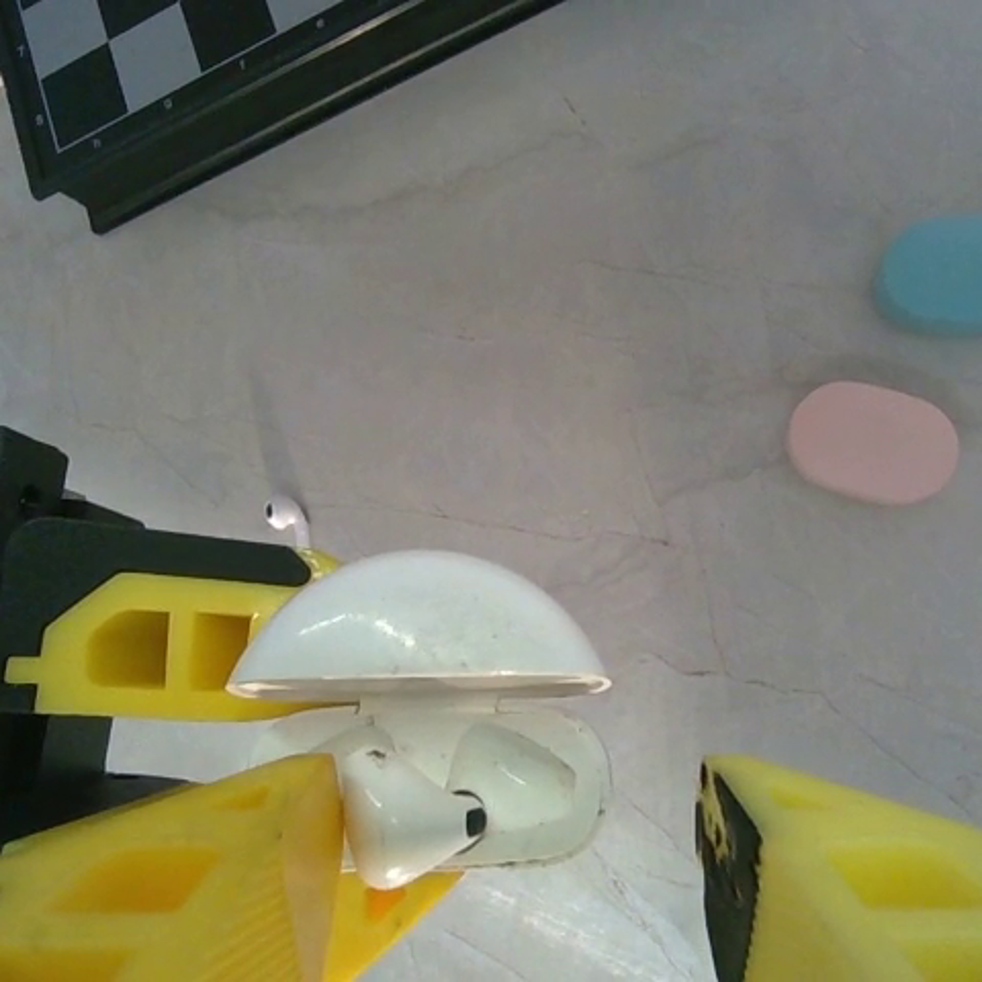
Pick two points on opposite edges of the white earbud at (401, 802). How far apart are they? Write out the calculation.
Physical size ~ 1.7 cm
Edge pixels: (373, 745), (434, 867)
Size in pixels = sqrt((434 - 373)**2 + (867 - 745)**2) = 136 px
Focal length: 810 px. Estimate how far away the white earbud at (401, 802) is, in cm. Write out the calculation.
Distance = focal length * physical size / size in pixels = 810 * 1.7 / 136 = 10.1 cm
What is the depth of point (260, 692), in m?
0.102
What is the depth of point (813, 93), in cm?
33.7
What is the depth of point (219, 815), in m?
0.075
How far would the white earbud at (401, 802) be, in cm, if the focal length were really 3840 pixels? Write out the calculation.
Distance = focal length * physical size / size in pixels = 3840 * 1.7 / 136 = 48.0 cm
